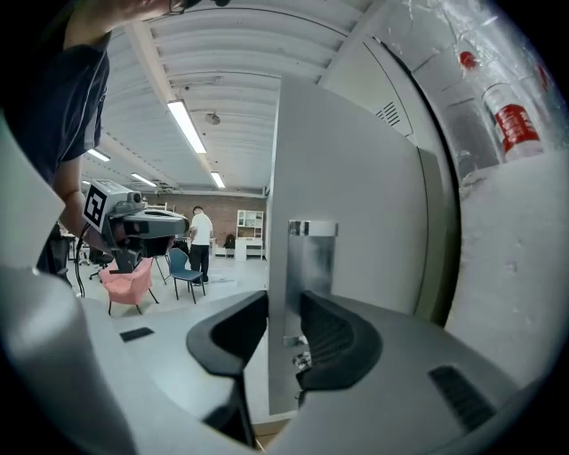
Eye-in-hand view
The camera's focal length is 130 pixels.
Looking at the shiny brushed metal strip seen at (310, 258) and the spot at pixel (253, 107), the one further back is the spot at pixel (253, 107).
